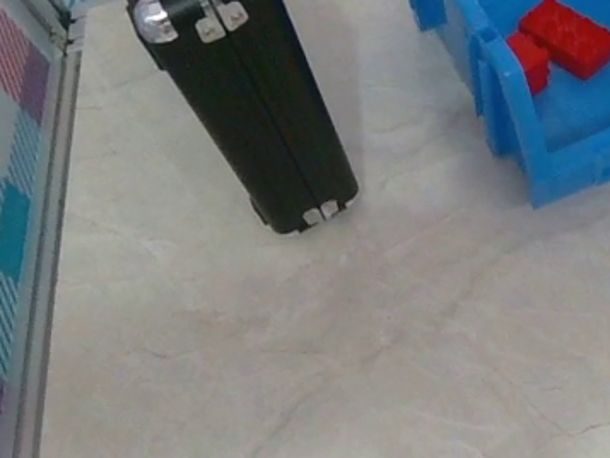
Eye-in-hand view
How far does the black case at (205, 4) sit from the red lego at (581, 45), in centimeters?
The black case at (205, 4) lies at a distance from the red lego at (581, 45) of about 28.2 cm.

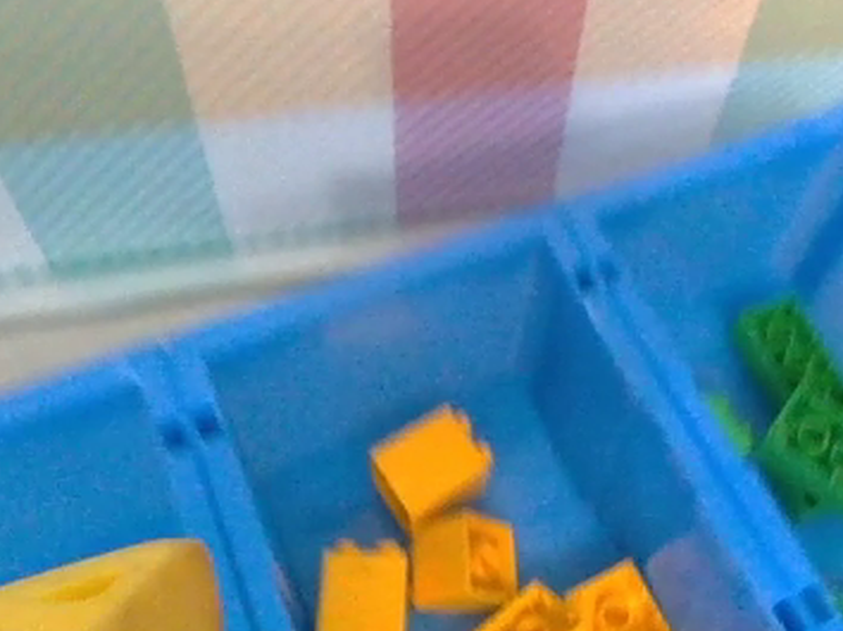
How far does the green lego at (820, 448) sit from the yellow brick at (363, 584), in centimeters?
The green lego at (820, 448) lies at a distance from the yellow brick at (363, 584) of about 19.5 cm.

